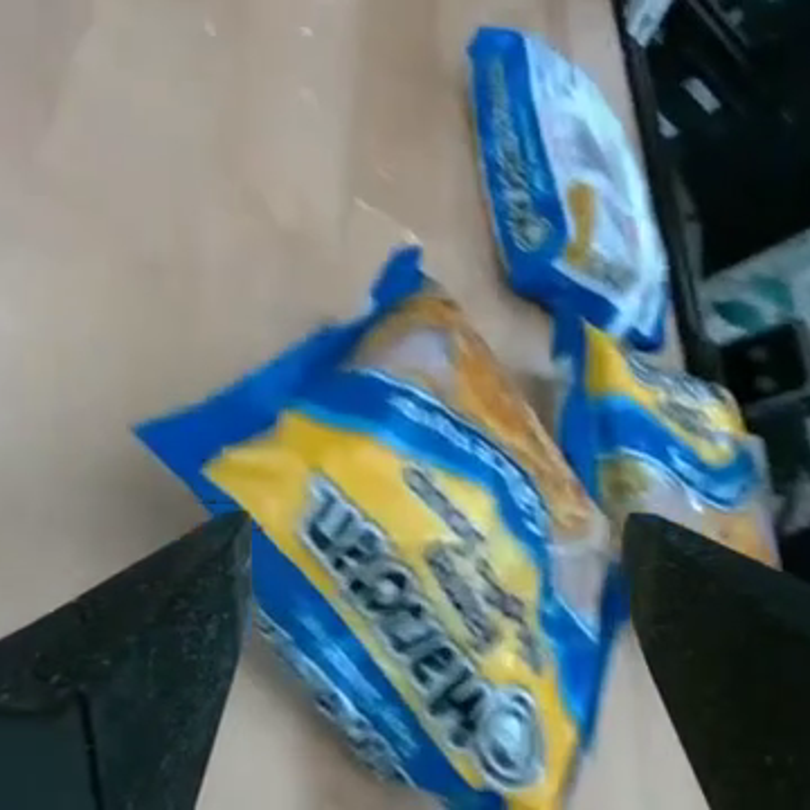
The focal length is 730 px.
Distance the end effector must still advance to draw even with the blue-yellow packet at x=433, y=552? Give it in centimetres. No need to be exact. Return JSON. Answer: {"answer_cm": 5}
